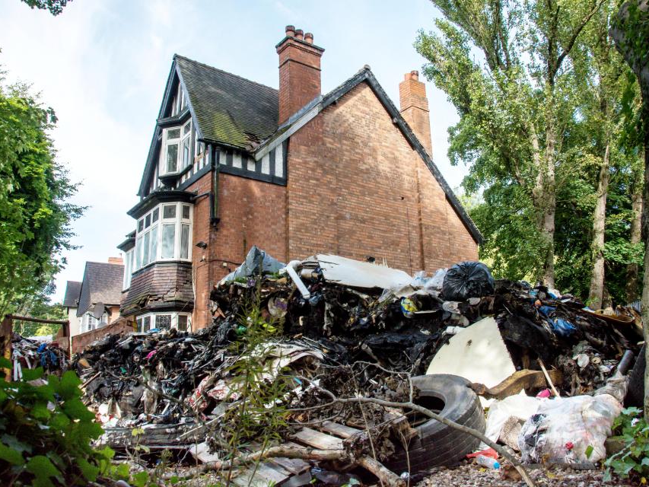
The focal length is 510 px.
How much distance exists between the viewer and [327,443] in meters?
4.79

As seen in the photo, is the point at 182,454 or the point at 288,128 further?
the point at 288,128

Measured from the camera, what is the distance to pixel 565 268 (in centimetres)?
2276

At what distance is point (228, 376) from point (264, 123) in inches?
464

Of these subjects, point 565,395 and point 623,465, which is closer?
point 623,465

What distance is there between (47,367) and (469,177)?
61.1 feet

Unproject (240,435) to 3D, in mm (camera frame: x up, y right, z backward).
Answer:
(-1071, -467, -2826)

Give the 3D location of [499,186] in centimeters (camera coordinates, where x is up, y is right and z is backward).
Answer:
(256, 780, -2253)

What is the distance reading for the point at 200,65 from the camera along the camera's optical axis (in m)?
19.5

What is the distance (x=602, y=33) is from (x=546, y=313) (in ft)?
46.5

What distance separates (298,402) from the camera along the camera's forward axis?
5661 millimetres

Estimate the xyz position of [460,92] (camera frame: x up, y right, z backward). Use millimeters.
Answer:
(5966, 5378, -19980)

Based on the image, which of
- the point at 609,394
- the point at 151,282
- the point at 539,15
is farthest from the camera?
the point at 539,15

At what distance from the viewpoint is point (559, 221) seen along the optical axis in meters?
23.5

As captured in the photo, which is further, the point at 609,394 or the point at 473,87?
the point at 473,87

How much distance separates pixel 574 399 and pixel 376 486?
2.42m

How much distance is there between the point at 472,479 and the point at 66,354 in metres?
10.6

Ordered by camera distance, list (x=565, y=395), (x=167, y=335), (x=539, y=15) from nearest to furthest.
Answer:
(x=565, y=395) < (x=167, y=335) < (x=539, y=15)

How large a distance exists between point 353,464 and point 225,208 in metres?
11.6

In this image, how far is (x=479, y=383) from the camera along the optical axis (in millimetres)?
7094

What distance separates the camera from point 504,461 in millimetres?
4834

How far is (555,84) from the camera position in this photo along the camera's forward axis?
18.4 metres

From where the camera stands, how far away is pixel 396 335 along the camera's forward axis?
9409 mm
